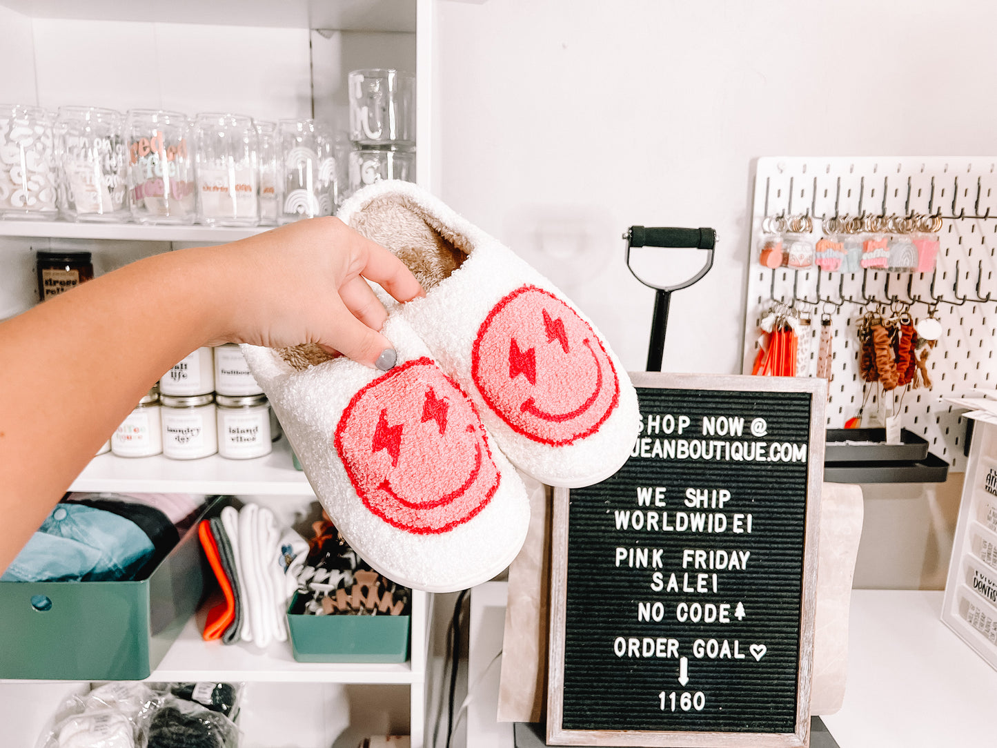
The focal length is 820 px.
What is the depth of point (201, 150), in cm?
91.6
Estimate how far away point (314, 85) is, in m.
1.06
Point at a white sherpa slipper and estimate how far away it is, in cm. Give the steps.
Location: (508, 339)
Opposite edges: (376, 183), (618, 468)
Size in the image = sqrt((618 - 376)^2 + (468 - 183)^2) = 374 px
True size ≈ 28.3 cm
Depth = focal length * true size / size in the image = 820 * 28.3 / 374 = 62.0 cm
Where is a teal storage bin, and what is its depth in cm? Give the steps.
Location: (348, 637)
Opposite edges: (291, 634), (408, 640)
Size in the image = sqrt((408 - 291)^2 + (640 - 634)^2) = 117 px
True size ≈ 13.9 cm
Depth = focal length * true size / size in the image = 820 * 13.9 / 117 = 97.4 cm
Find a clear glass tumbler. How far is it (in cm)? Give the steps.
Location: (92, 163)
Opposite edges: (85, 107), (98, 221)
Size in the image = sqrt((98 - 85)^2 + (221 - 107)^2) = 115 px
True size ≈ 12.6 cm
Depth = focal length * true size / size in the image = 820 * 12.6 / 115 = 89.8 cm
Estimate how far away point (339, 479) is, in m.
0.60
